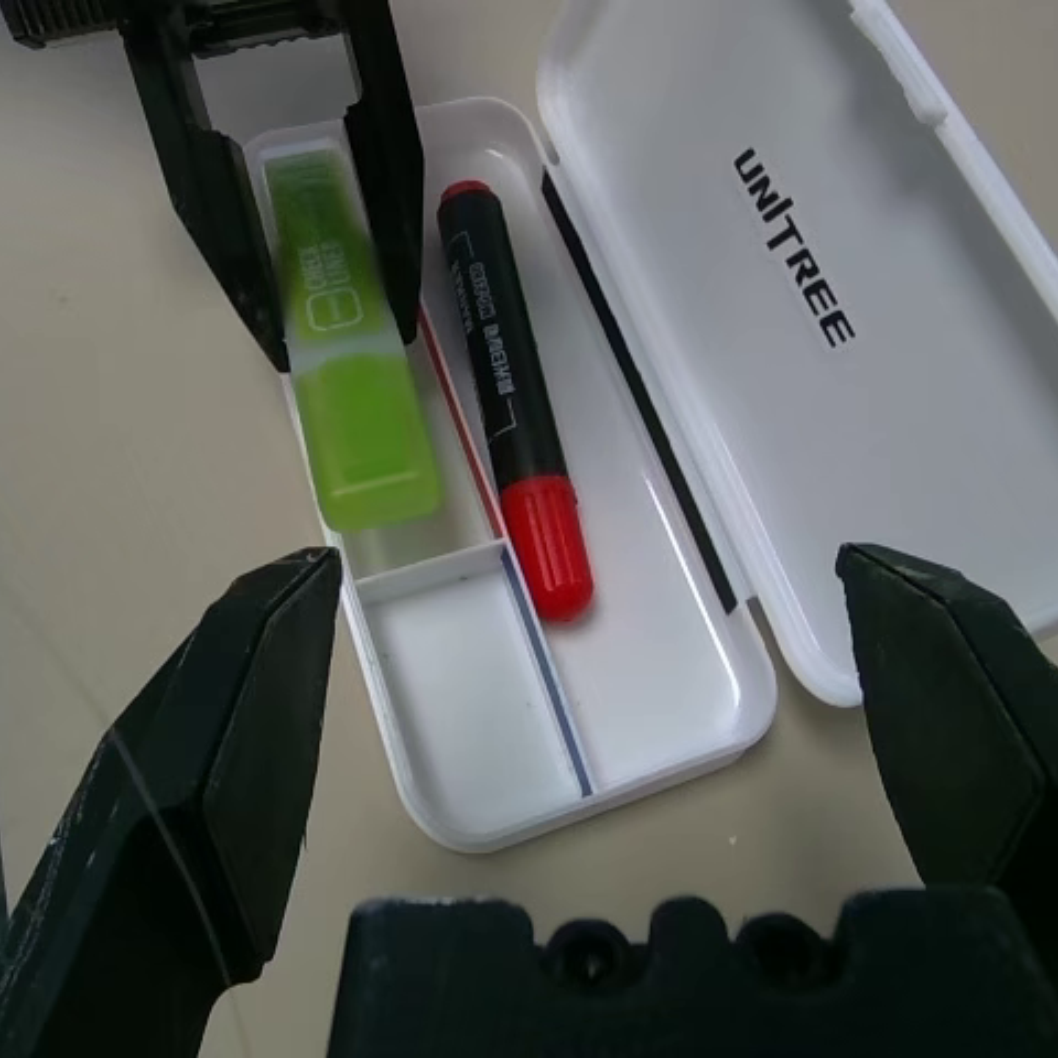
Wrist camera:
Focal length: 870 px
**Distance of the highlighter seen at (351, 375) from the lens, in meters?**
Approximately 0.189 meters.

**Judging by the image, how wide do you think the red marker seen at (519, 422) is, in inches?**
It's about 0.7 inches across.

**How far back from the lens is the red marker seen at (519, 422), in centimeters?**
It's roughly 21.2 centimeters from the lens.

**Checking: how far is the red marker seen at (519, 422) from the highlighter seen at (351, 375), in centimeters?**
About 4.4 centimeters, straight-line.

